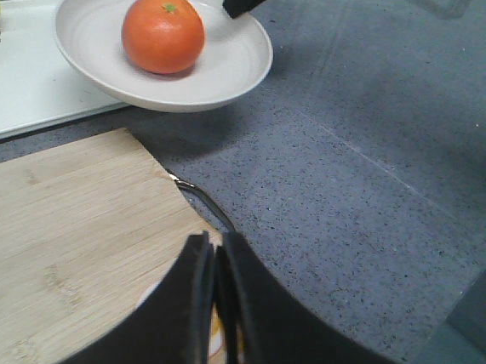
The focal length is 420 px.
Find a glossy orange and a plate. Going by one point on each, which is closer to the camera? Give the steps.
Glossy orange: at (163, 29), depth ≈ 34.7 cm
Plate: at (233, 63), depth ≈ 41.1 cm
Depths: 34.7 < 41.1
Closer: glossy orange
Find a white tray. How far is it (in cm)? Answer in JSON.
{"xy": [18, 87], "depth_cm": 43.0}
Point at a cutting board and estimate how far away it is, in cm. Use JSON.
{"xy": [59, 234], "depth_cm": 29.4}
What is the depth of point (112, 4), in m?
0.410
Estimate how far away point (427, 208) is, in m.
0.401
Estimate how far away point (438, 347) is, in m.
0.294
